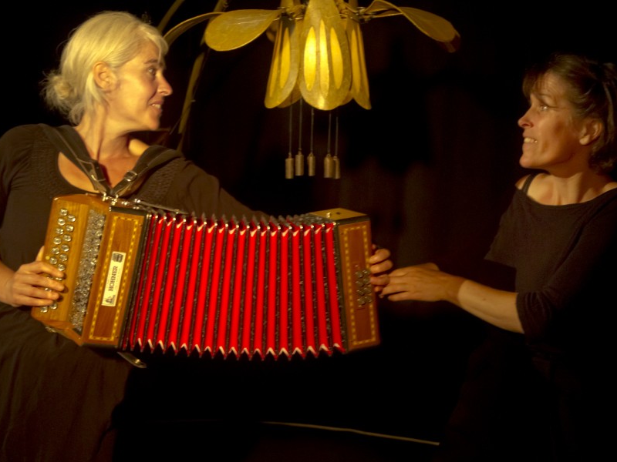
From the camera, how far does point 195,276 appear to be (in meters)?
1.95

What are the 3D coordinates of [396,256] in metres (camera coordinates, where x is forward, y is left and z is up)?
(2.93, -0.39, -0.12)

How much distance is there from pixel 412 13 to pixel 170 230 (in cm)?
104

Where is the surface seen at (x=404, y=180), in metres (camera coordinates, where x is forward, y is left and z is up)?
(2.87, -0.42, 0.22)

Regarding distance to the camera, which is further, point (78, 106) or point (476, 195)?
point (476, 195)

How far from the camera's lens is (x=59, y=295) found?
173 cm

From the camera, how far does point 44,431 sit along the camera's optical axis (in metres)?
1.92

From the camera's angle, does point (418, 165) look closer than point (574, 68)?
No

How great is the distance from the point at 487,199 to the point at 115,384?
5.47ft

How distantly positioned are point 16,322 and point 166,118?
1.18 m

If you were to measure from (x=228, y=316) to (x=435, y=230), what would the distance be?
1.22m

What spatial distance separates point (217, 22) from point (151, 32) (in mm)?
218

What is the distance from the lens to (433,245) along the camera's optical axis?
2.87 metres

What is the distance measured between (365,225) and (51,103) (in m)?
1.53

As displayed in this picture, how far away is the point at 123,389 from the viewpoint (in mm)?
2024

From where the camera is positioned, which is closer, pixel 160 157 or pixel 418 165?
pixel 160 157

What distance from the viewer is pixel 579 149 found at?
201 cm

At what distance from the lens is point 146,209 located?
1.89 metres

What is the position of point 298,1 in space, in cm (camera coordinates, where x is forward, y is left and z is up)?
(222, 4, 78)

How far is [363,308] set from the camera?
76.8 inches

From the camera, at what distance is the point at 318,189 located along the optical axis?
3.04m
